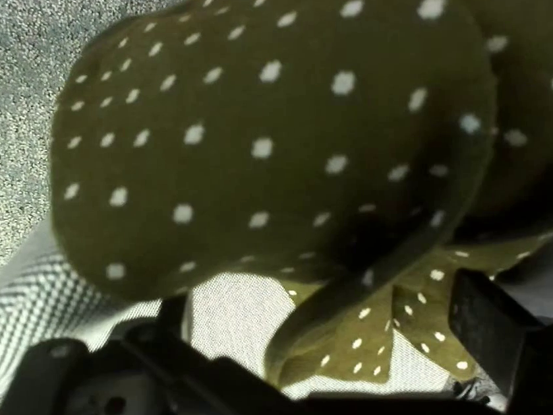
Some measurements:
Seen from the camera, of pixel x=43, y=3 and pixel x=61, y=403 the further one is pixel x=43, y=3.
Seen from the camera, of pixel x=26, y=5 and pixel x=310, y=92 the further one is pixel x=26, y=5.
Along the camera's viewing axis, pixel x=289, y=235 is 11 cm out.
From the viewpoint of this photo, pixel x=59, y=268 is 11 cm away.
Pixel x=151, y=231 has a depth from the camera of 11 cm.
Pixel x=61, y=403 and pixel x=59, y=268 sit about 4 cm from each other.
